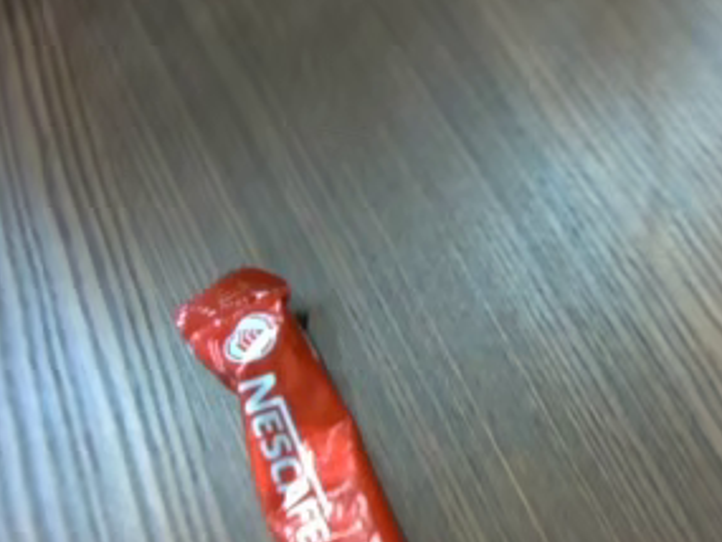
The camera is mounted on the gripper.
[request] How far away from the viewer does pixel [127, 3] sit?
[reply] 30.8 cm from the camera.
[request] Estimate how far from the lens pixel [122, 487] is.
[reply] Pixel [122, 487] sits about 23.9 cm away.
[request] i need the depth for pixel [247, 500]
[reply] That's 22.3 cm.
[request] Which of the two, pixel [183, 36] or pixel [310, 457], is further from the camera?
[reply] Pixel [183, 36] sits farther back.
[request] What depth would a depth sensor at the camera report for pixel [690, 112]?
[reply] About 21.2 cm from the camera.
[request] Find the distance between pixel [485, 284] and the camera.
[reply] I'd estimate 21.7 cm.
[request] Compute the norm of the vector from pixel [122, 487] to pixel [183, 36].
[reply] It's about 14.7 cm.
